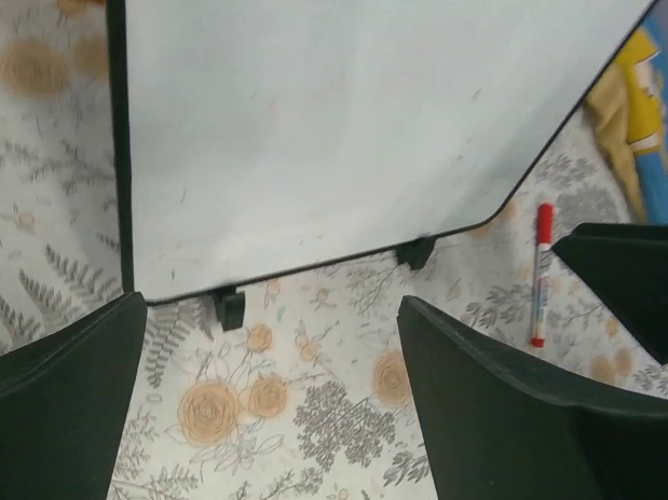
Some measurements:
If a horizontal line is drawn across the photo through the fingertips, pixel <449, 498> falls below it.
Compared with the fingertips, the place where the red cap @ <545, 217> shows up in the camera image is higher.
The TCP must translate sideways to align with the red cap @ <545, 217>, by 26.1 cm to the right.
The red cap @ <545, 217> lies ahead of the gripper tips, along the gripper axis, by 23.2 cm.
